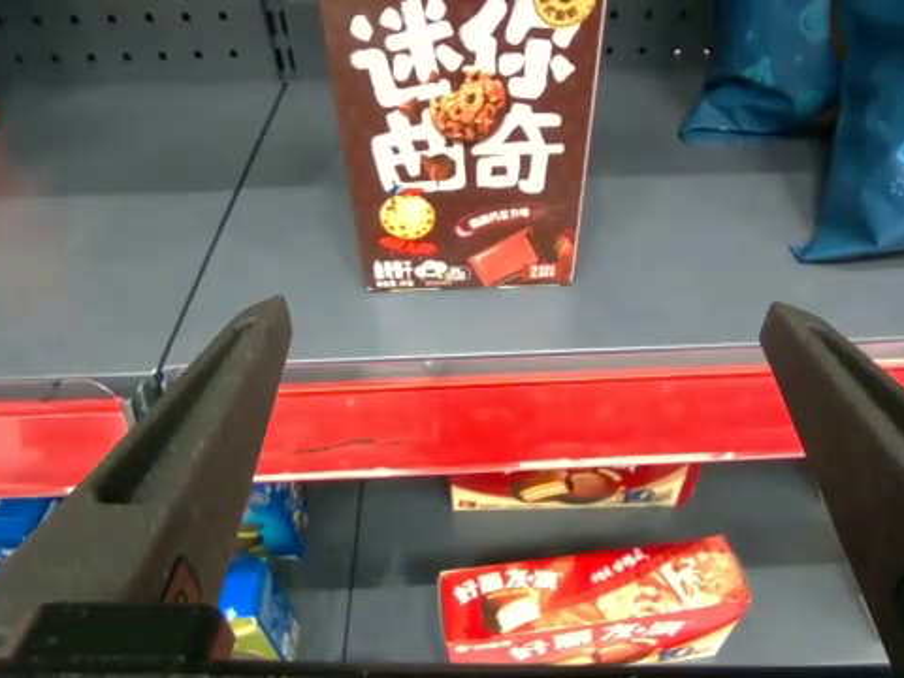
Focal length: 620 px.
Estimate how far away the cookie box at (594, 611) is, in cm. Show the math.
Real size ~ 24.8 cm
Edge pixels: (442, 631), (748, 592)
Size in pixels = sqrt((748 - 442)**2 + (631 - 592)**2) = 308 px
Depth = focal length * real size / size in pixels = 620 * 24.8 / 308 = 49.9 cm
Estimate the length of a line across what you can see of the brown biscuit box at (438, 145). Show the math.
Real size ~ 9.5 cm
Edge pixels: (345, 145), (586, 145)
Size in pixels = 586 - 345 = 241 px
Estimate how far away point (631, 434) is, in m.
0.255
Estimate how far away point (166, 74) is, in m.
0.441
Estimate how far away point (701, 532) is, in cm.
63.3
